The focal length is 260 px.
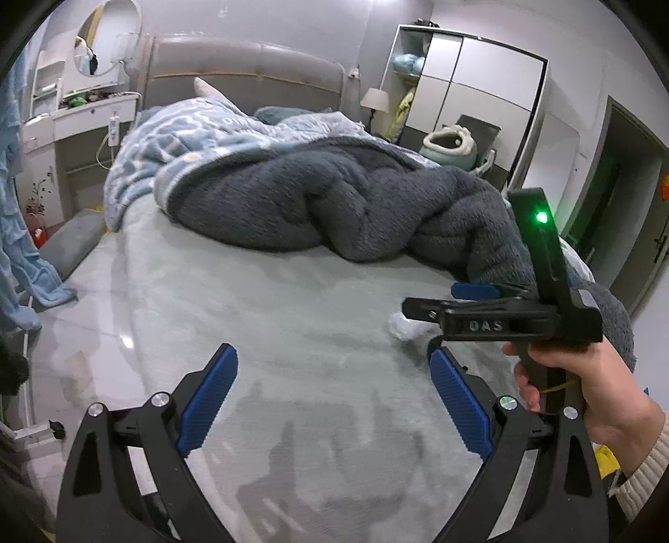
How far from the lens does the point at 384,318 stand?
0.28 m

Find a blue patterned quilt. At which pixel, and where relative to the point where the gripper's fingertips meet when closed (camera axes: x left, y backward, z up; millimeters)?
[197, 138], offset (297, -318, 339)

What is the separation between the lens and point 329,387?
202 millimetres

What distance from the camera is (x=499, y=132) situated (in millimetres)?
1388

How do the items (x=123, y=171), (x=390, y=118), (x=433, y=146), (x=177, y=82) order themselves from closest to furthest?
(x=123, y=171) < (x=177, y=82) < (x=433, y=146) < (x=390, y=118)

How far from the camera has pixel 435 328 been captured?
281mm

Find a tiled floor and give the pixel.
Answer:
[84, 318]

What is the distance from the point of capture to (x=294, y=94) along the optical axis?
1431 mm

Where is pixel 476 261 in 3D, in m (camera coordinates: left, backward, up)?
(-0.219, -0.349, 0.023)

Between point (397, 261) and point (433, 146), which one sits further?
point (433, 146)

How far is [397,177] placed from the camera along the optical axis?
371 millimetres

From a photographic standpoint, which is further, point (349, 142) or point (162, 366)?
point (349, 142)

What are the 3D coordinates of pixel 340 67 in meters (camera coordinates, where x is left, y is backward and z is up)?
(-0.062, -1.547, 1.676)

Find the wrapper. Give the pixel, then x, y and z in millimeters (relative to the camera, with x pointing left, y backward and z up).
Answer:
[406, 326], at (-73, -244, -49)

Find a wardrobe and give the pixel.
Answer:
(473, 96)

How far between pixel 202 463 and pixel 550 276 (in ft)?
0.94

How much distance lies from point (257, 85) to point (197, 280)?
1.57 metres

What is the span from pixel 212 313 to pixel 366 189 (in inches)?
11.67

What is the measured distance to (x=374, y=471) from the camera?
0.15 metres

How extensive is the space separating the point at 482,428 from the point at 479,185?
39.6cm

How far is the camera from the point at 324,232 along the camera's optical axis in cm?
36.5
